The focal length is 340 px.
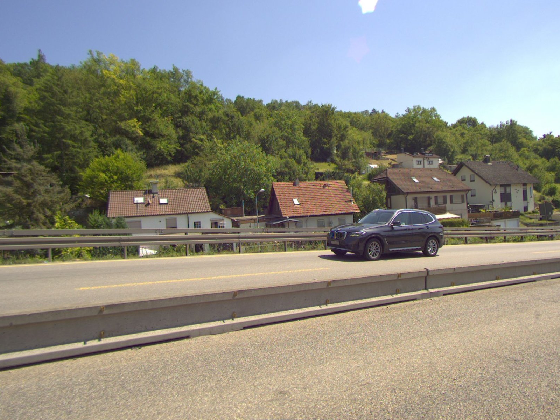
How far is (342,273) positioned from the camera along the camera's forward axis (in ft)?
27.0

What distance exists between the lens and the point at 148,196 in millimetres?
40074

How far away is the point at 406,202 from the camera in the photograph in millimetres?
47872

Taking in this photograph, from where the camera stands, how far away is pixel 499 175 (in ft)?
214

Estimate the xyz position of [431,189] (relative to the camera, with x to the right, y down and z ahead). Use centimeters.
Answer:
(2175, -287, 4909)

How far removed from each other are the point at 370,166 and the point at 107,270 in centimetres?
7388

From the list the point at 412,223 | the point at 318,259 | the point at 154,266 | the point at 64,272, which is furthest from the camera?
the point at 412,223

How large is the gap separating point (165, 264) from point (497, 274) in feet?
26.4

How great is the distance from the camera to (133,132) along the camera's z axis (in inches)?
2504

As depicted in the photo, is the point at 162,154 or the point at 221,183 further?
the point at 162,154

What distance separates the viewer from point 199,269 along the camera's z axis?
8.50 metres

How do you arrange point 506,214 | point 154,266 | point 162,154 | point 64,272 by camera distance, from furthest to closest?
point 162,154 > point 506,214 > point 154,266 > point 64,272

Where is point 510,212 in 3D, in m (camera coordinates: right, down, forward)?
(36.66, 0.47, 54.20)

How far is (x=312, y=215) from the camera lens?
147 feet

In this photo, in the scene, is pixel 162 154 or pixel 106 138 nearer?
pixel 106 138

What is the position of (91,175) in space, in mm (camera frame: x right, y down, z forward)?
(-24500, -4288, 45257)

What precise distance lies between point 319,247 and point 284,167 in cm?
4092

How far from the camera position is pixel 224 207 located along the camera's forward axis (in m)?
48.4

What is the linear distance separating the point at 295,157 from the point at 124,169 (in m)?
29.6

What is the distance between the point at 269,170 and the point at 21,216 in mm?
31960

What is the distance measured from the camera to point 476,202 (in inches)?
2333

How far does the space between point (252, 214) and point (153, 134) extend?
43.2 metres

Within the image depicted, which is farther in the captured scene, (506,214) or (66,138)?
(506,214)
